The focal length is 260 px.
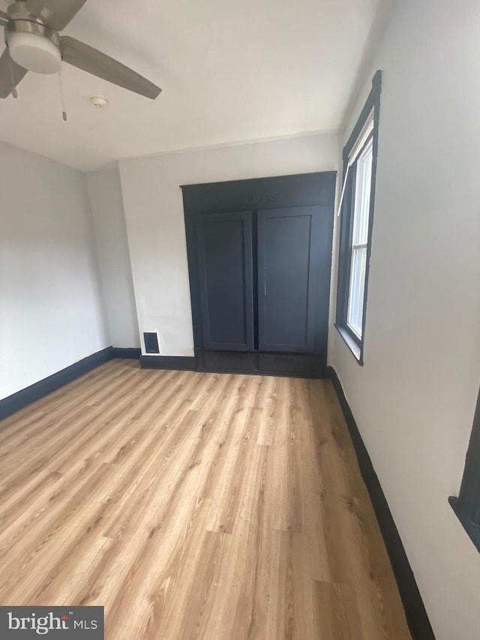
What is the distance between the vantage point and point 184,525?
1350mm

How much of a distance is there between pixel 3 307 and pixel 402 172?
329 cm

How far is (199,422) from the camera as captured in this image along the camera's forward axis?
87.4 inches

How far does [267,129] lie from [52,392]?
11.6ft

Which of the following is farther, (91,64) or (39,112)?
(39,112)

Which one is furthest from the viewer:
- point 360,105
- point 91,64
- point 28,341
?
point 28,341

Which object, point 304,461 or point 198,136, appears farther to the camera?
point 198,136

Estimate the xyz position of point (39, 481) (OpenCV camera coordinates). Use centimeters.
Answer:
(-131, 106, 168)

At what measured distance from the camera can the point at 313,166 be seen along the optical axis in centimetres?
258

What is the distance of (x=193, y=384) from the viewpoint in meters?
2.93

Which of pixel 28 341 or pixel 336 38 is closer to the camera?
pixel 336 38

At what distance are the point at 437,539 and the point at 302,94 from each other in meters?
2.61

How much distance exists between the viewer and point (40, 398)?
2.74 m

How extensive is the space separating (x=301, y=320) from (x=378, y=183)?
5.21ft

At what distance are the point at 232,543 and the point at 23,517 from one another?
1185mm

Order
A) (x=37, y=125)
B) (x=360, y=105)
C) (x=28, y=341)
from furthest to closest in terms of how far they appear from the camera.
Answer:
(x=28, y=341) > (x=37, y=125) > (x=360, y=105)

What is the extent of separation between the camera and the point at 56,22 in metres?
1.11

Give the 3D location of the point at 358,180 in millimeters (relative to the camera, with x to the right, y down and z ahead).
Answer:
(1009, -1192, 2191)

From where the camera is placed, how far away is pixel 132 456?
6.08 feet

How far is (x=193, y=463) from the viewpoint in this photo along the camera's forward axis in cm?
177

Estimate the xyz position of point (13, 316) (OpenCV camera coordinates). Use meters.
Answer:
(-2.23, -0.03, 2.52)

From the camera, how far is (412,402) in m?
1.05

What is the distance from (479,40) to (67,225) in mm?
3645
